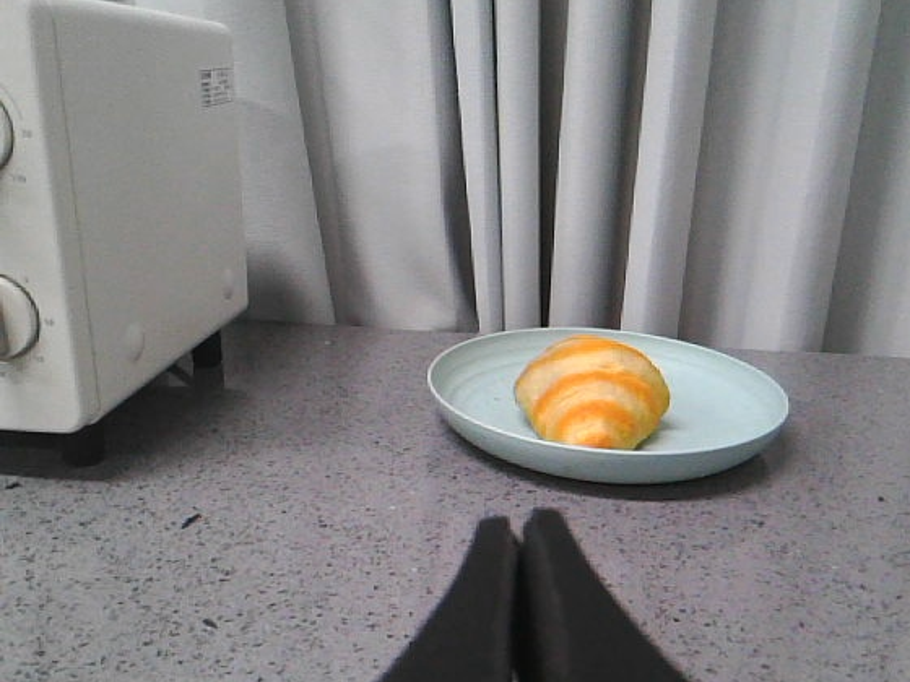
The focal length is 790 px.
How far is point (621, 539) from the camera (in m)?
0.343
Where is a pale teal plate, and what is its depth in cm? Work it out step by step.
Location: (727, 410)
Endpoints: (431, 390), (782, 422)
Span in the image = sqrt((782 - 431)^2 + (422 - 390)^2) = 352 px
Real span ≈ 19.4 cm
Distance = focal length * real span / span in the image = 790 * 19.4 / 352 = 43.5 cm
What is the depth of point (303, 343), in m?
0.576
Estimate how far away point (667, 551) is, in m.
0.336
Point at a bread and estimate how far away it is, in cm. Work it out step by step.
Location: (590, 390)
Endpoints: (517, 378), (668, 403)
Span in the image = sqrt((668 - 517)^2 + (403 - 378)^2) = 153 px
Real span ≈ 8.4 cm
Distance = focal length * real span / span in the image = 790 * 8.4 / 153 = 43.4 cm
